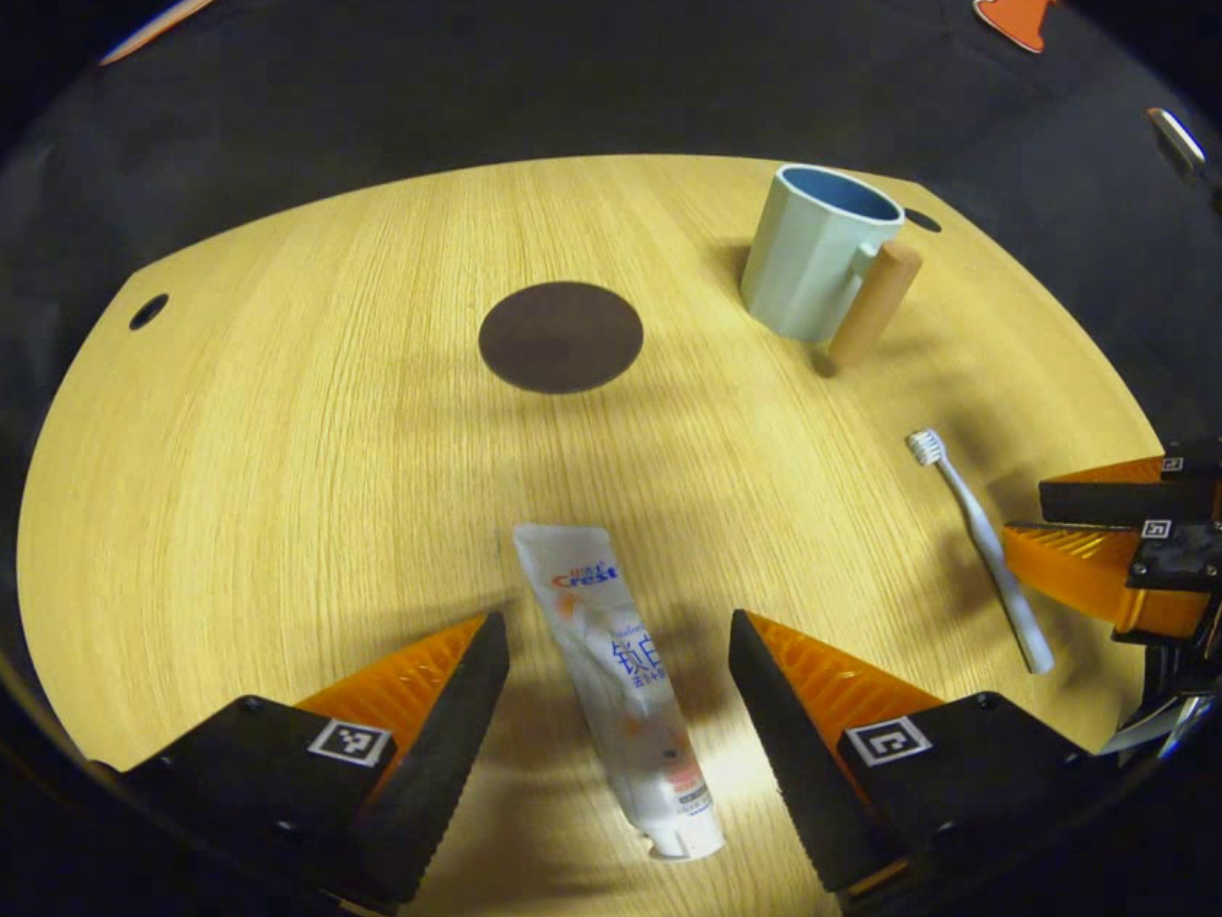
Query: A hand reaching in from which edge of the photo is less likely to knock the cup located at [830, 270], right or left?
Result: left
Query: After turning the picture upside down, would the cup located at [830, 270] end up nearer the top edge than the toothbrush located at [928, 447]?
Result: no
